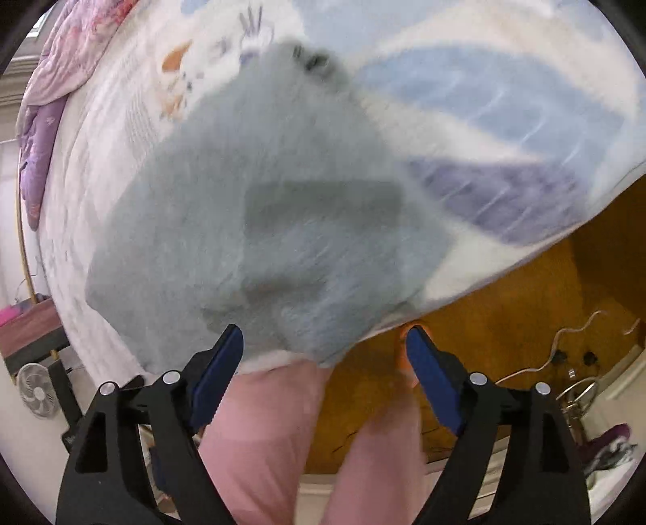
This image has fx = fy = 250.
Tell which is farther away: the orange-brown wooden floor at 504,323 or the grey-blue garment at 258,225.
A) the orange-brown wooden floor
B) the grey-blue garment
A) the orange-brown wooden floor
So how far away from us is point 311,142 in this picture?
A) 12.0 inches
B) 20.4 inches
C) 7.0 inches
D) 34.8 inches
C) 7.0 inches
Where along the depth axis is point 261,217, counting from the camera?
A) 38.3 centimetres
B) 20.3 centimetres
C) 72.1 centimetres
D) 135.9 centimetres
B) 20.3 centimetres
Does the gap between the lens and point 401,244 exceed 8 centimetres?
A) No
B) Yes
B) Yes
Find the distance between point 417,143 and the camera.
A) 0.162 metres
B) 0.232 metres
A) 0.162 metres
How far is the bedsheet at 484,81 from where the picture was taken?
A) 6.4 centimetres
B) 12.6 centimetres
B) 12.6 centimetres
